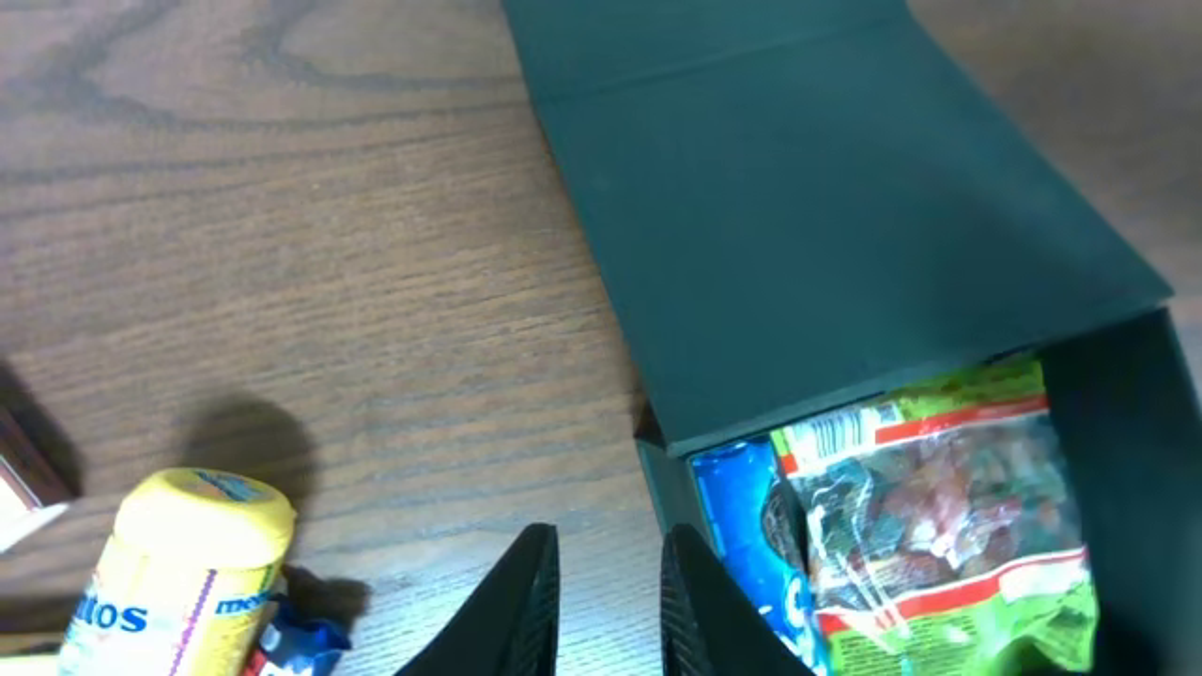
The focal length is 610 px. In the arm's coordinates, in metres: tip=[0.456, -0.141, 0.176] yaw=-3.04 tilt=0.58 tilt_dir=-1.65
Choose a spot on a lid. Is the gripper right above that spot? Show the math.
Lid: at (207, 517)
Going straight down, the gripper lands at: (555, 460)
Offset right in the picture ≈ -0.122 m
Offset up in the picture ≈ -0.016 m
Picture right, in the arm's axes = (cos(yaw), sin(yaw)) = (cos(-3.04), sin(-3.04)) = (-0.995, -0.101)
Picture up, in the arm's axes = (-sin(yaw), cos(yaw)) = (0.101, -0.995)
Move = offset right × picture right + offset up × picture up = -0.122 × (-0.995, -0.101) + (-0.016) × (0.101, -0.995) = (0.120, 0.028) m
Goal = tip + move = (0.456, -0.141) + (0.120, 0.028) = (0.576, -0.113) m
Length of the move = √(0.120² + 0.028²) = 0.123 m
Lined up (within 0.02 m)? 0.123 ≥ 0.02, so no
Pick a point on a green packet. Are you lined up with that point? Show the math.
Green packet: at (924, 470)
Going straight down, the gripper lands at: (555, 460)
Offset right in the picture ≈ 0.162 m
Offset up in the picture ≈ -0.001 m
Picture right, in the arm's axes = (cos(yaw), sin(yaw)) = (cos(-3.04), sin(-3.04)) = (-0.995, -0.101)
Picture up, in the arm's axes = (-sin(yaw), cos(yaw)) = (0.101, -0.995)
Move = offset right × picture right + offset up × picture up = 0.162 × (-0.995, -0.101) + (-0.001) × (0.101, -0.995) = (-0.161, -0.015) m
Goal = tip + move = (0.456, -0.141) + (-0.161, -0.015) = (0.295, -0.156) m
Length of the move = √((-0.161)² + (-0.015)²) = 0.162 m
Lined up (within 0.02 m)? 0.162 ≥ 0.02, so no
